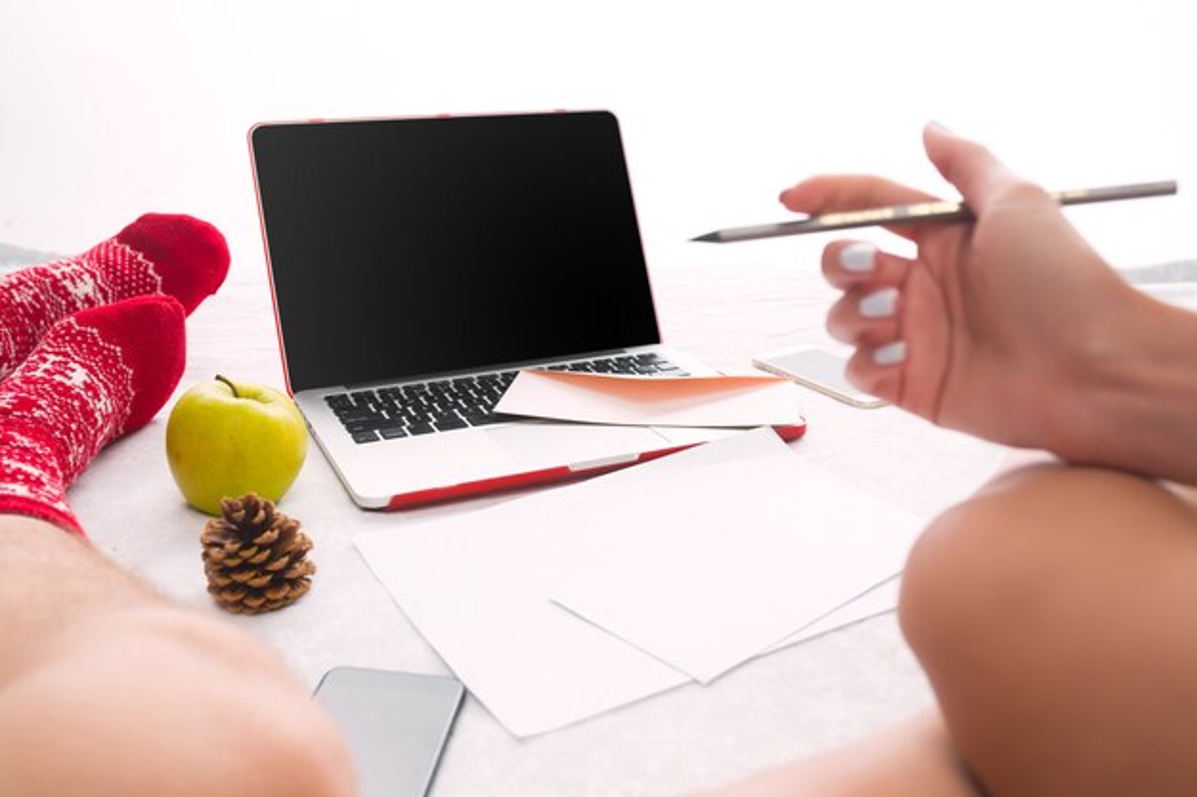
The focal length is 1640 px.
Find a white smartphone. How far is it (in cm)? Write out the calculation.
Position in the image: (817, 373)
Opposite edges: (756, 356), (884, 402)
Span in the image = sqrt((884 - 756)^2 + (402 - 356)^2) = 136 px
True span: about 9.8 cm
Depth = focal length * true span / span in the image = 1640 * 9.8 / 136 = 118.2 cm
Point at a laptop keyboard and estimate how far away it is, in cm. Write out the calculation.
Position in the image: (459, 398)
Opposite edges: (341, 421), (677, 367)
Span in the image = sqrt((677 - 341)^2 + (421 - 367)^2) = 340 px
True span: about 22.3 cm
Depth = focal length * true span / span in the image = 1640 * 22.3 / 340 = 107.6 cm
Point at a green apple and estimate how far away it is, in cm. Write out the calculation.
Position in the image: (234, 442)
Opposite edges: (167, 452), (306, 432)
Span in the image = sqrt((306 - 167)^2 + (452 - 432)^2) = 140 px
True span: about 8.1 cm
Depth = focal length * true span / span in the image = 1640 * 8.1 / 140 = 94.9 cm
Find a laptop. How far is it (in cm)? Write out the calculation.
Position in the image: (456, 295)
Opposite edges: (253, 130), (658, 455)
Span in the image = sqrt((658 - 253)^2 + (455 - 130)^2) = 519 px
True span: about 36.0 cm
Depth = focal length * true span / span in the image = 1640 * 36.0 / 519 = 113.8 cm
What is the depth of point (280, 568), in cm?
85.2
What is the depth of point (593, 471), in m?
0.995
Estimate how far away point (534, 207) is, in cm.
118.2
